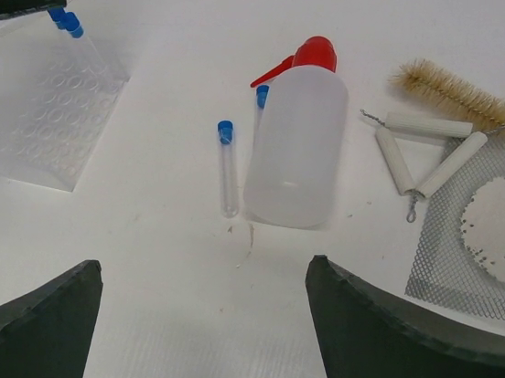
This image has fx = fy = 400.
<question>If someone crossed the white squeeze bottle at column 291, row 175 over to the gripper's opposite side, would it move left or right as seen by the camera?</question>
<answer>left</answer>
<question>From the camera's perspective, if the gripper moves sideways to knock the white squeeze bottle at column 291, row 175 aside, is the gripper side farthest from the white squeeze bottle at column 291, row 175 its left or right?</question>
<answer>left</answer>
